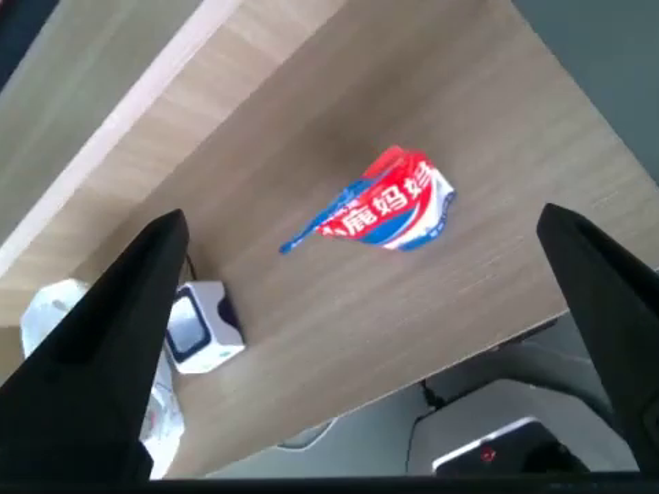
Operator: What's the depth to the scanner seen at (x=202, y=327)?
[A] 62 centimetres
[B] 21 centimetres
[C] 36 centimetres
[D] 106 centimetres
Robot: A
Operator: How far does the pouch seen at (x=383, y=206) lie from the point of view of this shot?
[A] 126 centimetres
[B] 75 centimetres
[C] 44 centimetres
Robot: C
Operator: depth of the spot at (x=516, y=40)
[A] 97 centimetres
[B] 365 centimetres
[C] 50 centimetres
[D] 188 centimetres
Robot: C
